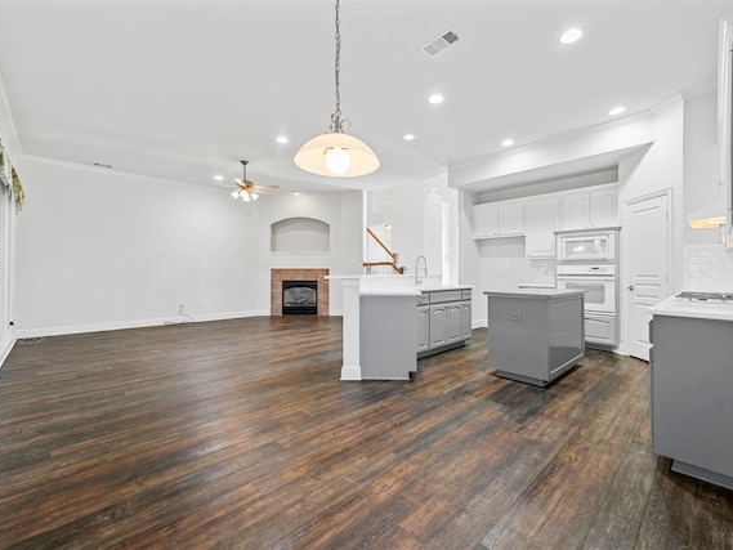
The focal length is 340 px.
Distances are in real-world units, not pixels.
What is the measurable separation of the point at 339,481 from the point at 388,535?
46 centimetres

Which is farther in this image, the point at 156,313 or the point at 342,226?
the point at 342,226

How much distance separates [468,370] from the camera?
12.3 feet

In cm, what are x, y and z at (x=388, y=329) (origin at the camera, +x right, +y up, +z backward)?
(24, -56, -348)

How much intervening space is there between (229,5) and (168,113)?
2.32m

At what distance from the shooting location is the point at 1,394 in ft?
10.5

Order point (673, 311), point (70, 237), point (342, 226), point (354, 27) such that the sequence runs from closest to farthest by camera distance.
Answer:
point (673, 311) < point (354, 27) < point (70, 237) < point (342, 226)

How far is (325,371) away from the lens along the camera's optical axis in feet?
12.5

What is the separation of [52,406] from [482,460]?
3447 mm

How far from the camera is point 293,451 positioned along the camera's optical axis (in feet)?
7.02

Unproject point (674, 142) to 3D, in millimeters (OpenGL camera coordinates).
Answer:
(3522, 1515, -3673)

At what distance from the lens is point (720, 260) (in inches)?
121

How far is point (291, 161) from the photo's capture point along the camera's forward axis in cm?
620

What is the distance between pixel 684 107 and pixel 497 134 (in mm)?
2051

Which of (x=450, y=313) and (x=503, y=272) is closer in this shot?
(x=450, y=313)

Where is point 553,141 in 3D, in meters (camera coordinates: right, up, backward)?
(2.78, 1.99, -4.87)

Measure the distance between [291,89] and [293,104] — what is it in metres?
0.35

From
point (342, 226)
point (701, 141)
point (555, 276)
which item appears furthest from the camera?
point (342, 226)

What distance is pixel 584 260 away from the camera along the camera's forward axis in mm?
4695

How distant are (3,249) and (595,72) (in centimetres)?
735

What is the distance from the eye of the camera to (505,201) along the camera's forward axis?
6.07m

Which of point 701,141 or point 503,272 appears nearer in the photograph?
point 701,141

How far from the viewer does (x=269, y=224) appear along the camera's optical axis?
889 centimetres
